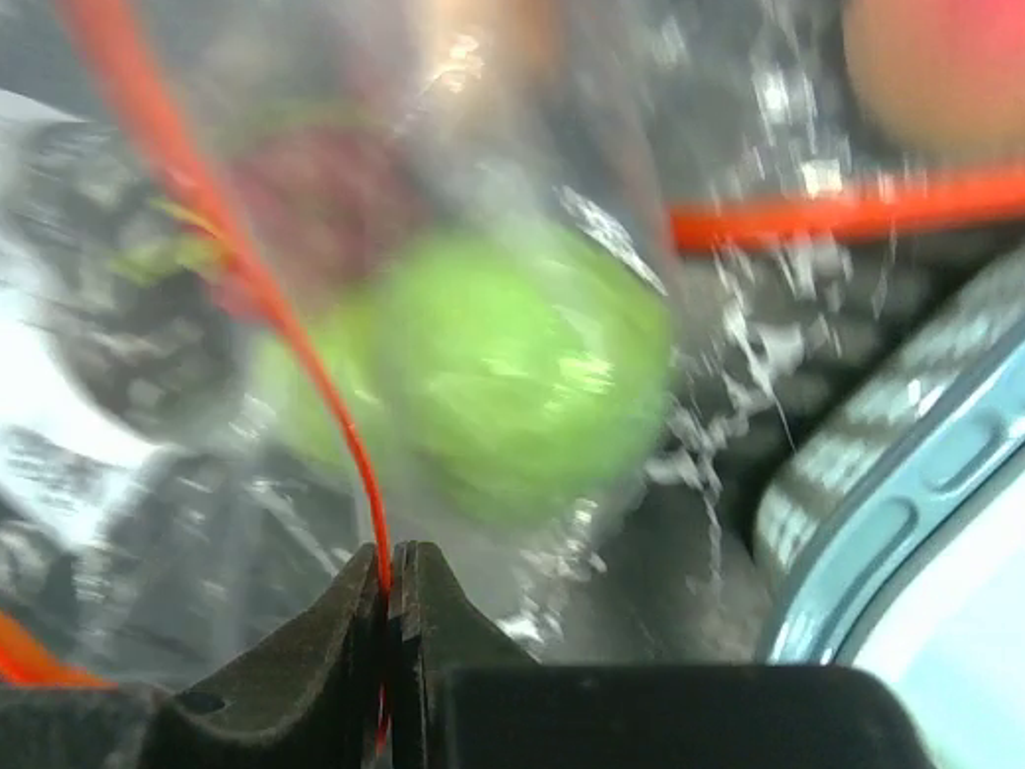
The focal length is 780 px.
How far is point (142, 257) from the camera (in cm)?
30.6
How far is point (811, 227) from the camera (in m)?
0.254
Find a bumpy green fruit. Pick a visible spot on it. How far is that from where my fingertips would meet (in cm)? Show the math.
Where the fingertips would meet: pixel (392, 556), depth ≈ 14.9 cm
Bumpy green fruit: pixel (527, 353), depth ≈ 23.9 cm
Ahead = object depth - fingertip depth = 23.9 - 14.9 = 9.0 cm
Right of the fingertips ≈ 3.6 cm
Down from the fingertips ≈ -5.2 cm
Total distance = √(ahead² + right² + down²) = √(9.0² + 3.6² + (-5.2)²) = 11.0 cm
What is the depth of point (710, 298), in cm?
26.7
